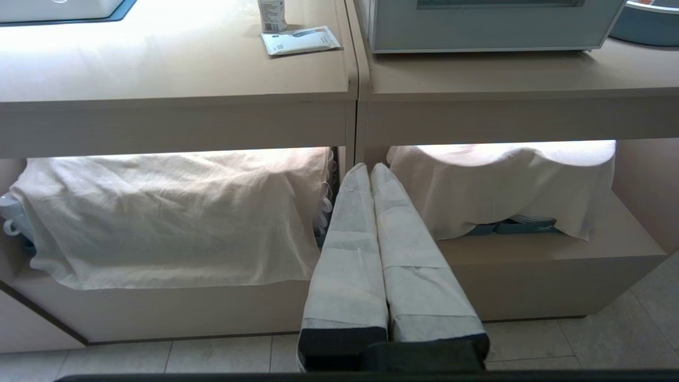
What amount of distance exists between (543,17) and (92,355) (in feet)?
4.779

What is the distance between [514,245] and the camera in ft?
2.945

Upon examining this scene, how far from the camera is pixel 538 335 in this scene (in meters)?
1.136

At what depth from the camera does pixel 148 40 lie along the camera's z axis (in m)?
0.607

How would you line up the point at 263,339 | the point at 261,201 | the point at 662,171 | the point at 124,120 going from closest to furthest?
1. the point at 124,120
2. the point at 261,201
3. the point at 662,171
4. the point at 263,339

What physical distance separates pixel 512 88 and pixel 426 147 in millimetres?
291

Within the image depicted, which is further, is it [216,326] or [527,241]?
[216,326]

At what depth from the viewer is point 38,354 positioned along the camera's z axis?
1.088 metres

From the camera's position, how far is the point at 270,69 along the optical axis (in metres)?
0.529

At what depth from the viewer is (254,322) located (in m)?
1.043

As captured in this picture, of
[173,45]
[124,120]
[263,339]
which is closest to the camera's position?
[124,120]

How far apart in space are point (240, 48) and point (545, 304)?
3.680ft

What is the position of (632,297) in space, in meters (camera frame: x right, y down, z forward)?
(1.046, 0.369, 1.228)

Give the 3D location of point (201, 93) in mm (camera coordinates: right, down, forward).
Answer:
(-195, -143, 483)

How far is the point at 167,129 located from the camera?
1.689ft

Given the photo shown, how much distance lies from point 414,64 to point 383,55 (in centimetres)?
5.4

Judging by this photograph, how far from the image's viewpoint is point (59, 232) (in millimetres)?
806

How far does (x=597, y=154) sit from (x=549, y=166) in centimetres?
11.4

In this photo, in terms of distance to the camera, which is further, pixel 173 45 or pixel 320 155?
pixel 320 155

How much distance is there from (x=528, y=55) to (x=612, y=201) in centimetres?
69.9

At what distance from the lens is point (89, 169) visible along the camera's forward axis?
0.807 meters

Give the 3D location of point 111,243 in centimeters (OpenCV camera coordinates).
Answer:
(-55.5, 11.7, 83.0)

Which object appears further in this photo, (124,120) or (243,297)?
(243,297)
